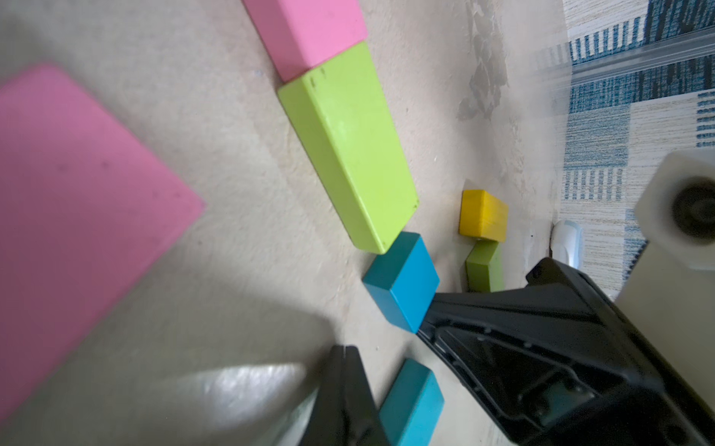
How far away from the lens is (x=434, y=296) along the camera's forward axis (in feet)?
0.404

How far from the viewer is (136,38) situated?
0.047m

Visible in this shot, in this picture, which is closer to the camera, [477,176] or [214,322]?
[214,322]

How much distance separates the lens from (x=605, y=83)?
0.573m

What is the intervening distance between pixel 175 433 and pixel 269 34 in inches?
3.62

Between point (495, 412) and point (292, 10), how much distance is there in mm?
170

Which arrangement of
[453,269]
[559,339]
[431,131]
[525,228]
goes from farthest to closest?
1. [525,228]
2. [453,269]
3. [431,131]
4. [559,339]

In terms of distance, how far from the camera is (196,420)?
6.1cm

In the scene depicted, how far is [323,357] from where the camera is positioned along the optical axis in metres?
0.089

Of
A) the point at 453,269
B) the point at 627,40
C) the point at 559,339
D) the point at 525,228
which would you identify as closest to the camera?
the point at 559,339

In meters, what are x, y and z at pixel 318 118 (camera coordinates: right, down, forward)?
(-0.011, -0.026, 0.067)

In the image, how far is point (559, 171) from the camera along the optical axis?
507mm

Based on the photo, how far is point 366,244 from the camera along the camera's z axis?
9.0 cm

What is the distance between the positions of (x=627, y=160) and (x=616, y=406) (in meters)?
0.669

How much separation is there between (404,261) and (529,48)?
316mm

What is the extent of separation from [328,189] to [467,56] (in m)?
0.145

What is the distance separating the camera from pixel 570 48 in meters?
0.563

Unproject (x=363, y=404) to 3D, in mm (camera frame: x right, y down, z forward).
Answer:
(1, 44, 68)

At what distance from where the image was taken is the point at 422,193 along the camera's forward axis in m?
0.131

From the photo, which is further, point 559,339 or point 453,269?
point 453,269

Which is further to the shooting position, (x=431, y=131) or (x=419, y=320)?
(x=431, y=131)

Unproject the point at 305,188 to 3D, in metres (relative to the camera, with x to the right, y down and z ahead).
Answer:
(-0.016, -0.010, 0.078)

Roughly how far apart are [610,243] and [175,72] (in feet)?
2.475
